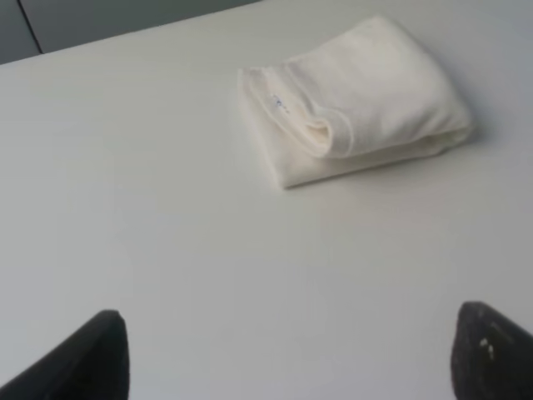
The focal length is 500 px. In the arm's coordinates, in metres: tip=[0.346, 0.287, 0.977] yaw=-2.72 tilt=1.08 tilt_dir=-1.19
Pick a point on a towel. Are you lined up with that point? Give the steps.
Towel: at (354, 100)
Where the gripper would land if lowered straight down: below the image
Offset right in the image ≈ 0.096 m
Offset up in the image ≈ 0.336 m
Image right, in the arm's axes = (cos(yaw), sin(yaw)) = (cos(-2.72), sin(-2.72)) = (-0.912, -0.409)
Image up, in the arm's axes = (-sin(yaw), cos(yaw)) = (0.409, -0.912)
Move = offset right × image right + offset up × image up = 0.096 × (-0.912, -0.409) + 0.336 × (0.409, -0.912) = (0.050, -0.346) m
Target = tip + move = (0.346, 0.287) + (0.050, -0.346) = (0.396, -0.059) m
Length of the move = √(0.050² + (-0.346)²) = 0.350 m
Lined up (within 0.02 m)? 0.350 ≥ 0.02, so no
